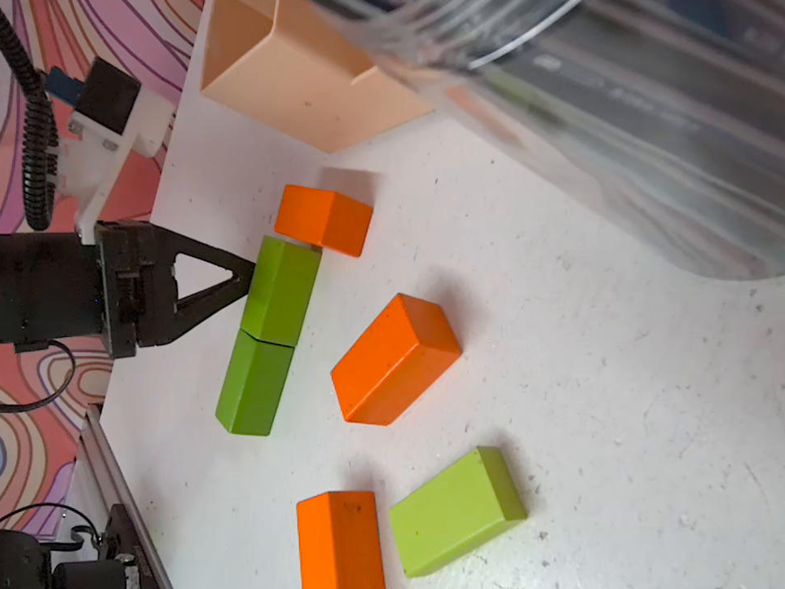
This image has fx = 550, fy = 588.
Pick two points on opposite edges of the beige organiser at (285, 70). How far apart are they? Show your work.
Actual span ≈ 12.6 cm
Opposite edges: (208, 24), (406, 121)
Span in the image = sqrt((406 - 208)^2 + (121 - 24)^2) = 220 px
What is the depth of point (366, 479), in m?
0.294
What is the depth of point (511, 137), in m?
0.111
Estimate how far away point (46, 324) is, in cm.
29.7
